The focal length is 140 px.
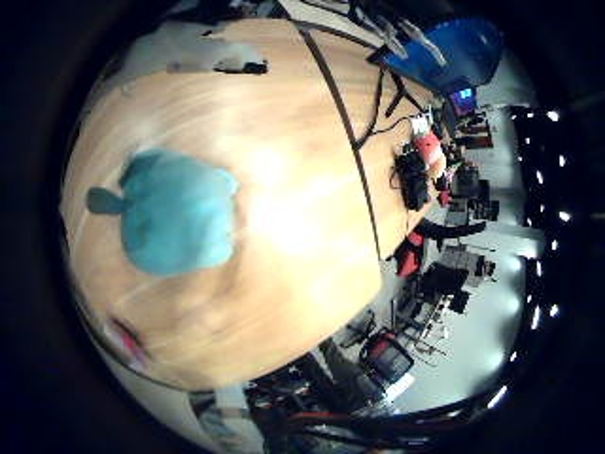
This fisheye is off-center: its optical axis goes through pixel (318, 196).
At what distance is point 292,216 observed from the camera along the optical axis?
0.668ft

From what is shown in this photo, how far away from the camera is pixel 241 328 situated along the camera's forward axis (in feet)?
0.561

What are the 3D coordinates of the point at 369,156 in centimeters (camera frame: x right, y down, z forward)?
(14.2, -13.3, 33.6)

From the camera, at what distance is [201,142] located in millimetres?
136

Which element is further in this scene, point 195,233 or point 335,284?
point 335,284

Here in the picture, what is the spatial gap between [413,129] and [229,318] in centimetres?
79.2

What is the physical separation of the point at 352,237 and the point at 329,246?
0.054 metres

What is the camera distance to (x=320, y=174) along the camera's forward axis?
0.723ft

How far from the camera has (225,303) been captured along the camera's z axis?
16.1cm

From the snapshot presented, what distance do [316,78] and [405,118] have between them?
431 millimetres

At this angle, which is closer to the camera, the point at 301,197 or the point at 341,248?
the point at 301,197

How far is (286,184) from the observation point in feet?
0.642

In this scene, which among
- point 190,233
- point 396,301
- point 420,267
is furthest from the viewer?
point 396,301

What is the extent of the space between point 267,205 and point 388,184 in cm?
35.1

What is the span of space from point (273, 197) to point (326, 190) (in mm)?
86

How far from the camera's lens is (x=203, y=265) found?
100 mm

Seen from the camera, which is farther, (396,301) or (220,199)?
(396,301)

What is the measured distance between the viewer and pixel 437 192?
649mm

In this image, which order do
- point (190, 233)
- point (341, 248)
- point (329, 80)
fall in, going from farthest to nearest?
point (329, 80) > point (341, 248) > point (190, 233)

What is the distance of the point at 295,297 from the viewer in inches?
8.52

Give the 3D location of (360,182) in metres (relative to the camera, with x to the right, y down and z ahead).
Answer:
(0.089, -0.049, 0.264)

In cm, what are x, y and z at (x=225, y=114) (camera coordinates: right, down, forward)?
(-11.7, -12.4, 14.5)

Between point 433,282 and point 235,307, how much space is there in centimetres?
292.0
